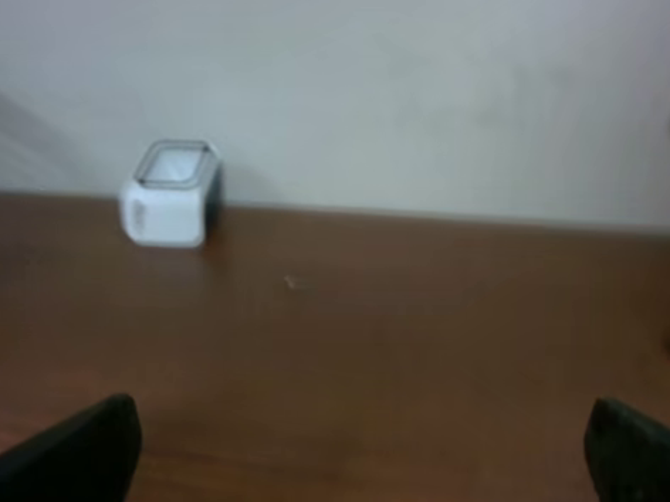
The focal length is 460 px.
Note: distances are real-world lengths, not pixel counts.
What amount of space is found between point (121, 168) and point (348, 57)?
35.4 centimetres

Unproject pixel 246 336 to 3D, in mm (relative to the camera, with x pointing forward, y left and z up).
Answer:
(397, 75, -73)

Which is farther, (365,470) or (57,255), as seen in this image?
(57,255)

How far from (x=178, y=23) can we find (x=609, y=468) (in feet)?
2.04

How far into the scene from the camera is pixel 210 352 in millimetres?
381

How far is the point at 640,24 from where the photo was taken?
0.49m

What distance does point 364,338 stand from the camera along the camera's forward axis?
39.4 cm

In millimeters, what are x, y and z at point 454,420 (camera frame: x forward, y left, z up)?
(315, -84, -118)

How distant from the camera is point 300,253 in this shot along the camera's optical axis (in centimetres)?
52.9

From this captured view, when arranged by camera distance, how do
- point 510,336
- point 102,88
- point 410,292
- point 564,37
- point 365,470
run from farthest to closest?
point 102,88
point 564,37
point 410,292
point 510,336
point 365,470

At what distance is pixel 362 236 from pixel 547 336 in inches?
9.77

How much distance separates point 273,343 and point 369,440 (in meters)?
0.12

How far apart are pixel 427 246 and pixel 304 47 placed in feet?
0.92

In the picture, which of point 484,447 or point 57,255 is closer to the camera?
point 484,447

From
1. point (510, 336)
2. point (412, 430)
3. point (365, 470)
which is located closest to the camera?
point (365, 470)

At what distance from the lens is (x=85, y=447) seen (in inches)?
3.12

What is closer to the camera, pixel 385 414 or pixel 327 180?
pixel 385 414

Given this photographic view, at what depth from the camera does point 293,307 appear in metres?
0.43

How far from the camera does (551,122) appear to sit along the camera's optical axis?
21.83 inches

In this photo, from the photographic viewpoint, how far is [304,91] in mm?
579

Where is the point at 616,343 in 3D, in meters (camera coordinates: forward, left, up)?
(0.384, -0.244, -0.081)

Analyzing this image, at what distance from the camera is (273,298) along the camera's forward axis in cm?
44.7

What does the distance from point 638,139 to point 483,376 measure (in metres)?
0.40
